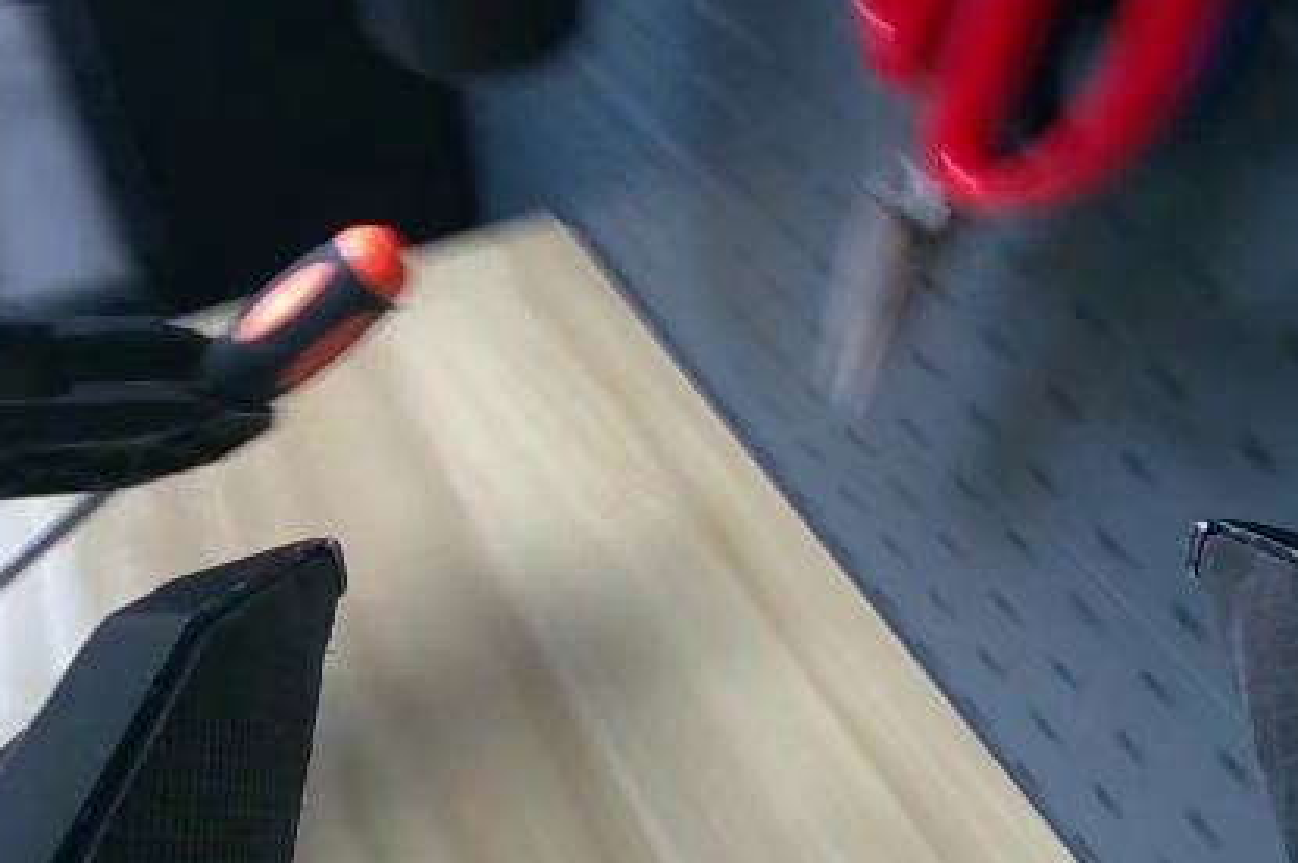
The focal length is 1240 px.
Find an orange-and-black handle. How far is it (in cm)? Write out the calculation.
Pixel: (311, 314)
Opposite edges: (226, 398), (392, 233)
Span in the image = sqrt((392 - 226)**2 + (398 - 233)**2) = 234 px
Physical span ~ 5.9 cm
Depth = focal length * physical span / span in the image = 1240 * 5.9 / 234 = 31.3 cm
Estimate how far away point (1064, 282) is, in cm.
25.6
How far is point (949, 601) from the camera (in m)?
0.352
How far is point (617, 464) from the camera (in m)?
0.451
